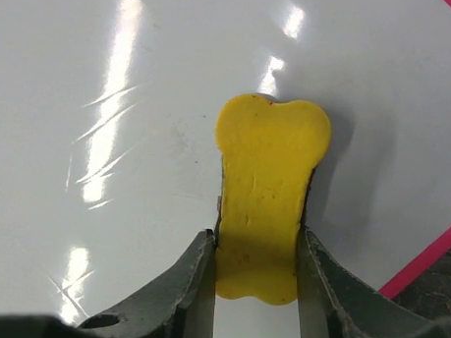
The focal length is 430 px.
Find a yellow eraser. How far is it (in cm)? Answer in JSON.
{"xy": [272, 136], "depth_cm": 13.5}
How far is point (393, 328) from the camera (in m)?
0.07
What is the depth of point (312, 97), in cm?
14.8
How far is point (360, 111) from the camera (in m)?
0.15
